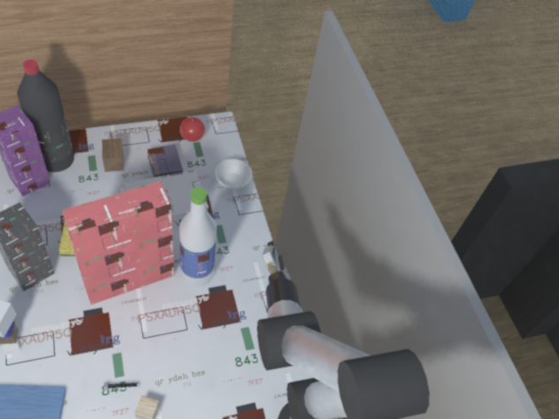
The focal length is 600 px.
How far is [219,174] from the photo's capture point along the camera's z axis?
1.527 m

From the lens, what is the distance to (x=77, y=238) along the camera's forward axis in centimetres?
108.4

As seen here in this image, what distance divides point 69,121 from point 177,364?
32.18 inches

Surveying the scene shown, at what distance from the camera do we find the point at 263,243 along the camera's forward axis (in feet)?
4.714

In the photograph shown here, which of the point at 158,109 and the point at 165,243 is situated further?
the point at 158,109

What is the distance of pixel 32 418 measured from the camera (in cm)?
112.8

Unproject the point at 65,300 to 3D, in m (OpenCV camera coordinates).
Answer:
(-0.466, 0.198, 1.289)

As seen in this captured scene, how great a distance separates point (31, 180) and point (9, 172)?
5.8 cm

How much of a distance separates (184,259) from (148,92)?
618 millimetres

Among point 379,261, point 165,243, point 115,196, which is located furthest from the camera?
point 379,261

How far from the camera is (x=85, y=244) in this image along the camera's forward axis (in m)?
1.109

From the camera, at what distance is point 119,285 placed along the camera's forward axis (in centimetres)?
128.1

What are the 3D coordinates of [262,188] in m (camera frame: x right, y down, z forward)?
(-0.073, -0.091, 2.550)

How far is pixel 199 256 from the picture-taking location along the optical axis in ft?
4.067

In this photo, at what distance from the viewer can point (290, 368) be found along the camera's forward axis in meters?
1.263

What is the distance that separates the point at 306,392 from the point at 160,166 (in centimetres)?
72.9

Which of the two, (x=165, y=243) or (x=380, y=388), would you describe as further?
(x=165, y=243)

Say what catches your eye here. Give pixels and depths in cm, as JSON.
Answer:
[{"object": "bowl", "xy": [233, 174], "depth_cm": 154.6}, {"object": "box", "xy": [20, 245], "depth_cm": 117.6}, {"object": "bottle", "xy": [45, 117], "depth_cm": 133.5}, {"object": "cube", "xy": [147, 408], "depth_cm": 114.3}]
